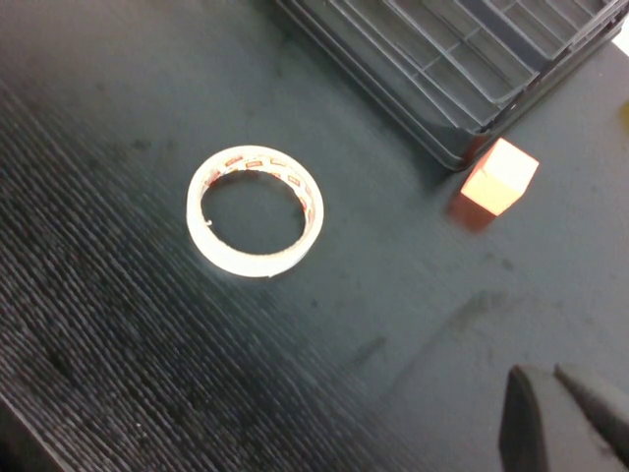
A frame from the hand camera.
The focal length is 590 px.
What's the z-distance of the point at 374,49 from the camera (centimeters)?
48.8 centimeters

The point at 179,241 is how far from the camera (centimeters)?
39.7 centimeters

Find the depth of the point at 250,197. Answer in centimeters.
42.6 centimeters

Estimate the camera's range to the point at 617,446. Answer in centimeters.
8.6 centimeters

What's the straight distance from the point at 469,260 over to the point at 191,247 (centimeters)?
21.0 centimeters

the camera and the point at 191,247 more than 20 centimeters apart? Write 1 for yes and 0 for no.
1

